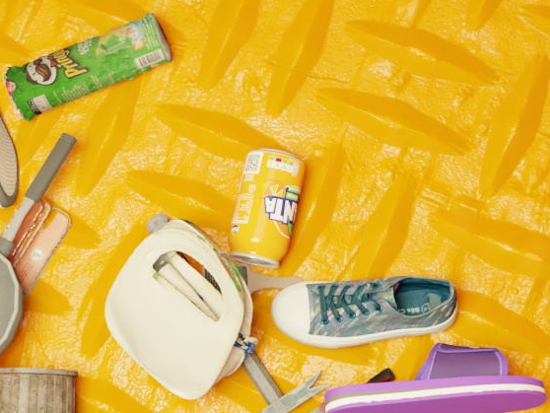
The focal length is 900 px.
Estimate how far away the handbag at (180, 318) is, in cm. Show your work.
Opposite edges: (130, 254), (242, 363)
Actual size across the view ≈ 19.4 cm
Size in pixels = √((242 − 130)² + (363 − 254)²) = 156 px
Distance from the camera = focal length × actual size / size in pixels = 900 × 19.4 / 156 = 111.9 cm
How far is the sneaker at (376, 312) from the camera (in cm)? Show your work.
Opposite edges: (272, 314), (457, 305)
Actual size across the view ≈ 23.1 cm
Size in pixels = √((457 − 272)² + (314 − 305)²) = 185 px
Distance from the camera = focal length × actual size / size in pixels = 900 × 23.1 / 185 = 112.4 cm
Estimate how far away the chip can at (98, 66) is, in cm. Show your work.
Opposite edges: (9, 96), (163, 33)
Actual size across the view ≈ 22.7 cm
Size in pixels = √((163 − 9)² + (96 − 33)²) = 166 px
Distance from the camera = focal length × actual size / size in pixels = 900 × 22.7 / 166 = 123.1 cm
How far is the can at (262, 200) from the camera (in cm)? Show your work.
Opposite edges: (279, 149), (253, 265)
Actual size across the view ≈ 15.3 cm
Size in pixels = √((279 − 253)² + (265 − 149)²) = 119 px
Distance from the camera = focal length × actual size / size in pixels = 900 × 15.3 / 119 = 115.7 cm
